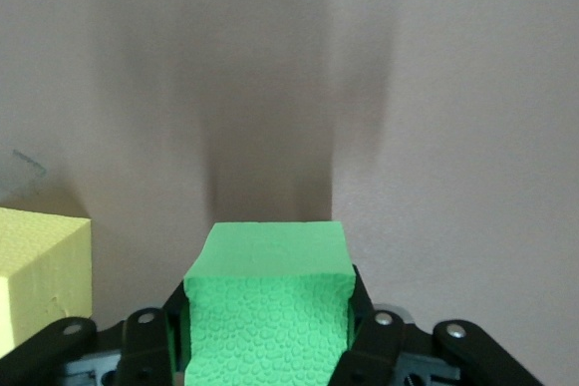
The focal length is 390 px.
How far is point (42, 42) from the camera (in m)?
0.19
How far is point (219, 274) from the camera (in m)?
0.13
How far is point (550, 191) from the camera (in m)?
0.20
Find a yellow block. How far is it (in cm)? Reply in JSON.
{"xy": [33, 255], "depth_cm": 17.6}
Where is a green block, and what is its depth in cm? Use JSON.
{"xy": [270, 285], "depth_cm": 13.1}
